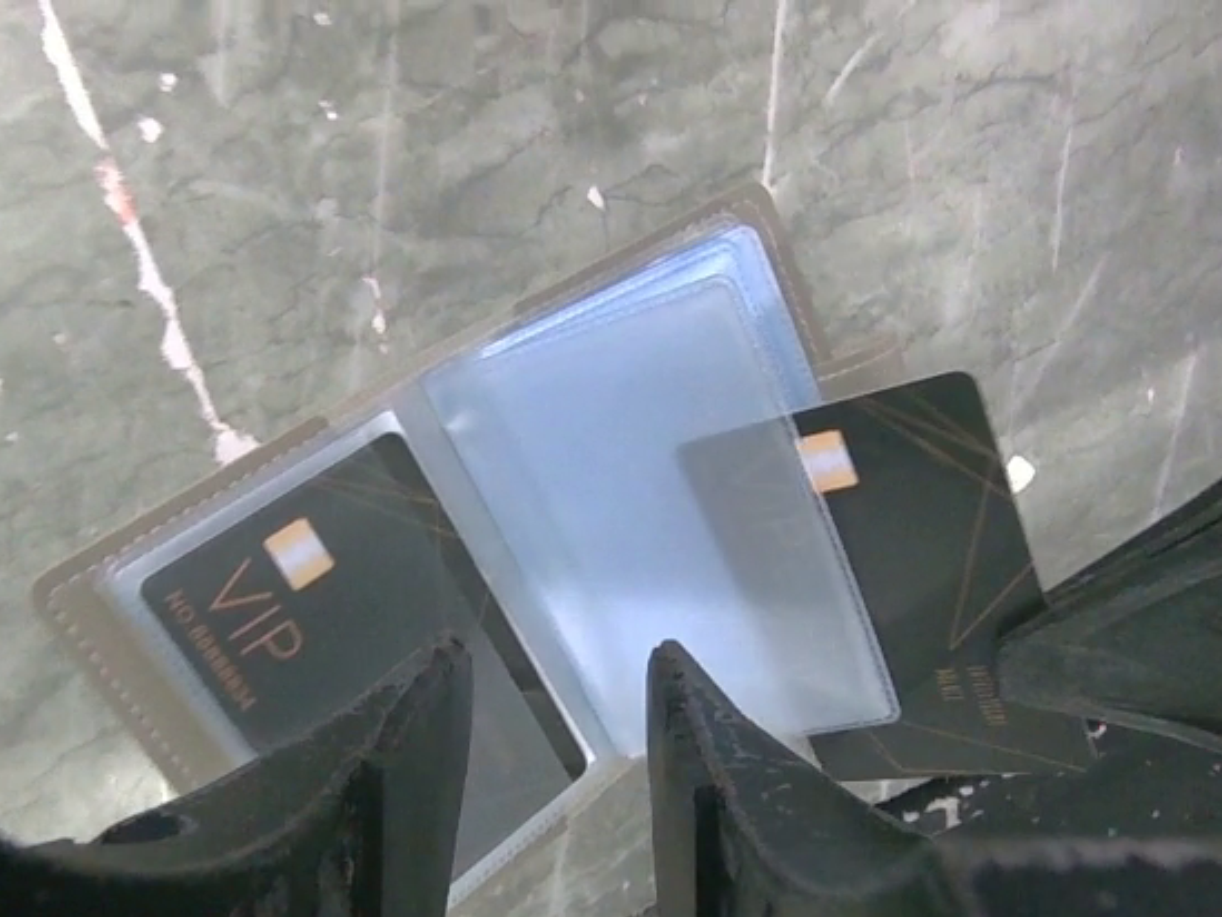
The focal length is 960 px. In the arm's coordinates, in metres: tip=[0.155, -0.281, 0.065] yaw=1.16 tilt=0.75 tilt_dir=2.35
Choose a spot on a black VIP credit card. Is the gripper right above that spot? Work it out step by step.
Black VIP credit card: at (902, 461)
Going straight down, the gripper lands at: (490, 581)
Gap right in the image ≈ 0.060 m
Gap up in the image ≈ 0.028 m
Image right, in the arm's axes = (cos(yaw), sin(yaw)) = (cos(1.16), sin(1.16)) = (0.399, 0.917)
Image up, in the arm's axes = (-sin(yaw), cos(yaw)) = (-0.917, 0.399)
Move = gap right × image right + gap up × image up = 0.060 × (0.399, 0.917) + 0.028 × (-0.917, 0.399) = (-0.002, 0.066) m
Target = tip + move = (0.155, -0.281) + (-0.002, 0.066) = (0.153, -0.215) m
Length of the move = √((-0.002)² + 0.066²) = 0.066 m
Lined up (within 0.02 m)? 0.066 ≥ 0.02, so no
